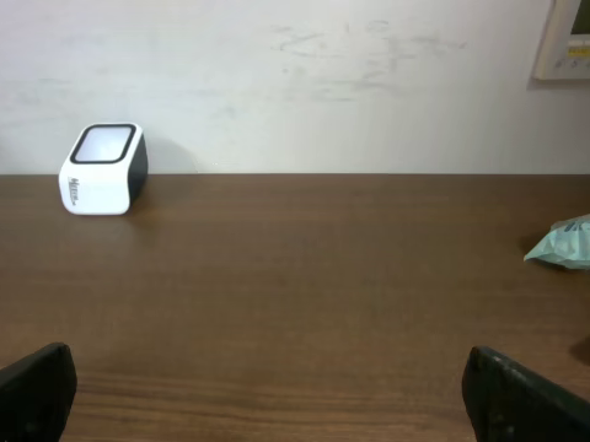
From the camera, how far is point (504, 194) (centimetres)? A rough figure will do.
58 centimetres
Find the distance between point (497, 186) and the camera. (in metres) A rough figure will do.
0.61 metres
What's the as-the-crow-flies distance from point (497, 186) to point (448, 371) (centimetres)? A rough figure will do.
39 centimetres
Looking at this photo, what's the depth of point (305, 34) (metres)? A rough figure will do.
0.54 metres
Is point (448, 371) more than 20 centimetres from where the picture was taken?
Yes
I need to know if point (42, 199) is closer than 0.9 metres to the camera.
Yes
